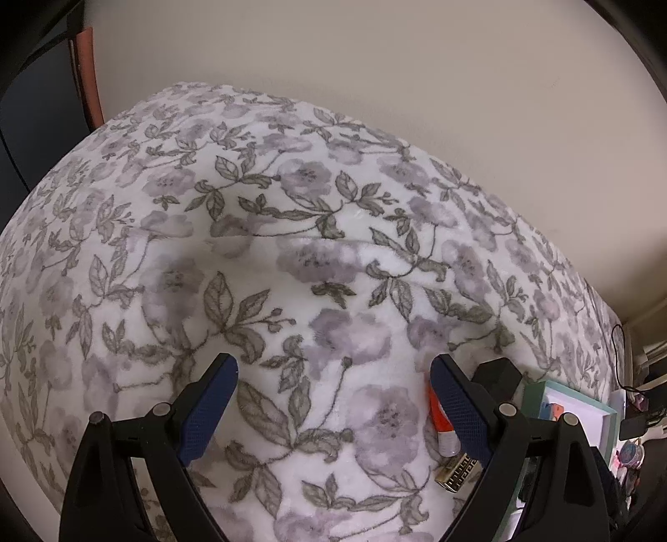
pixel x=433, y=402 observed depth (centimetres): 18.0
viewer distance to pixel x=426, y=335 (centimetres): 21.3
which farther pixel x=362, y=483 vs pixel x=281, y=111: pixel x=281, y=111
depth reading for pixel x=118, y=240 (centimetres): 19.7
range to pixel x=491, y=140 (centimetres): 30.2
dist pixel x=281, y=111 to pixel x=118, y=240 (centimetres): 31.8
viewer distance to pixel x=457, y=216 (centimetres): 29.6
